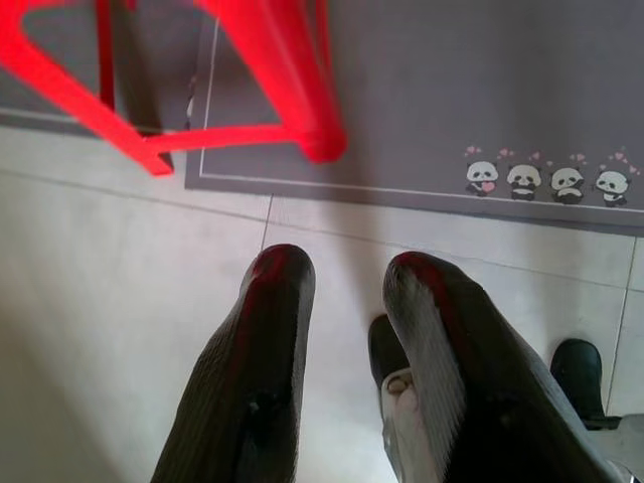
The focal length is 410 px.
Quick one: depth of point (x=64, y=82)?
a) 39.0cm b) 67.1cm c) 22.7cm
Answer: a) 39.0cm
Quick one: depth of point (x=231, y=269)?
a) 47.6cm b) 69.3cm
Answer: b) 69.3cm
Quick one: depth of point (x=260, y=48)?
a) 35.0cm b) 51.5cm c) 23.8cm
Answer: a) 35.0cm
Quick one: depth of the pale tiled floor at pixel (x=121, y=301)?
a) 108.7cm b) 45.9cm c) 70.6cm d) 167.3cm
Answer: c) 70.6cm
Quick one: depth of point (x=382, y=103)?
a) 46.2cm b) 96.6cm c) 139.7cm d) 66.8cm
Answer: d) 66.8cm
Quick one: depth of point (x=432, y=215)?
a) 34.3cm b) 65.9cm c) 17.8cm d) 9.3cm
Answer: b) 65.9cm
